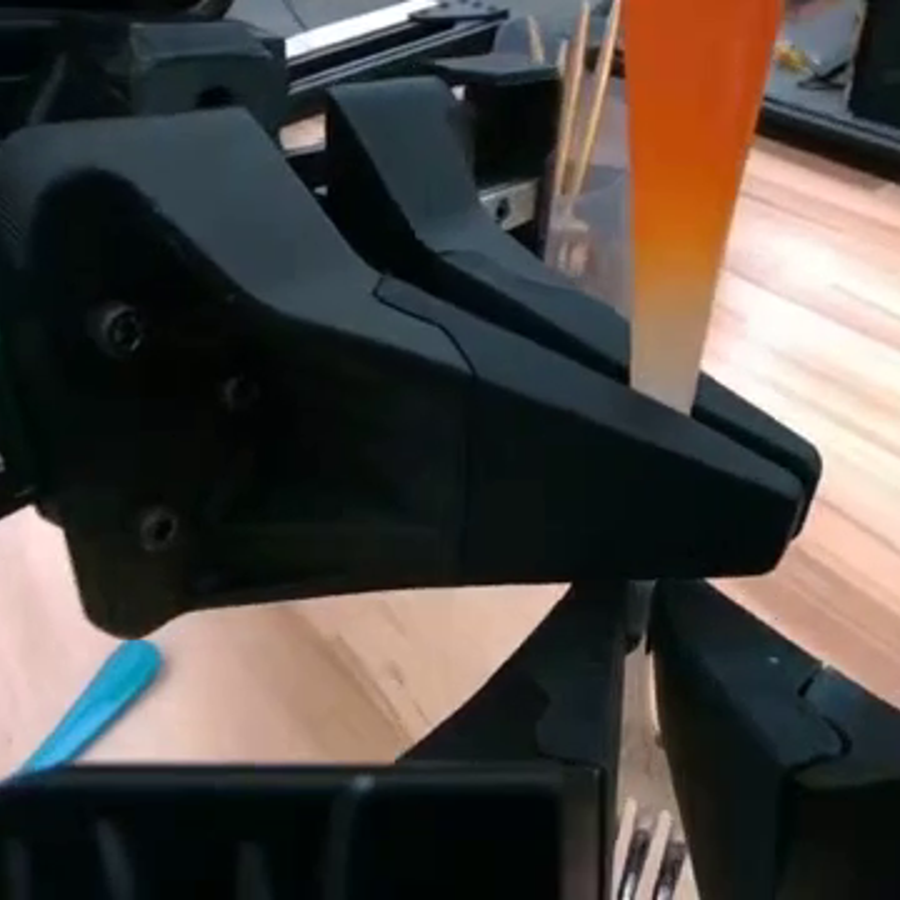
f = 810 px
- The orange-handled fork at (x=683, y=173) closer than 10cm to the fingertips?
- yes
